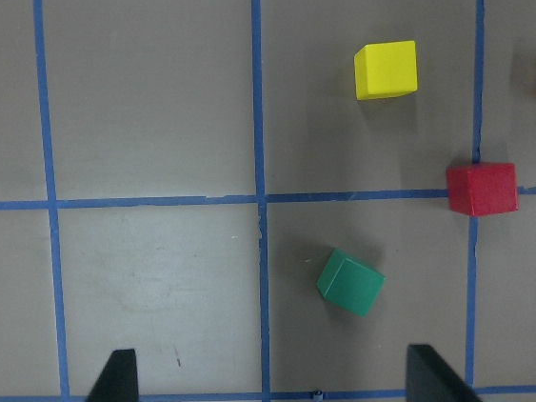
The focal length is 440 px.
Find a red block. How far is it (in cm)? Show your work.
Location: (482, 189)
Edges: (480, 164), (485, 214)
Size in pixels = √((485 - 480)² + (214 - 164)²) = 50 px
Actual size ≈ 5.2 cm
Depth = focal length × actual size / size in pixels = 440 × 5.2 / 50 = 45.8 cm
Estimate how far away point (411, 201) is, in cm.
50.0
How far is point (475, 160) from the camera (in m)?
0.495
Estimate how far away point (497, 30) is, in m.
0.479
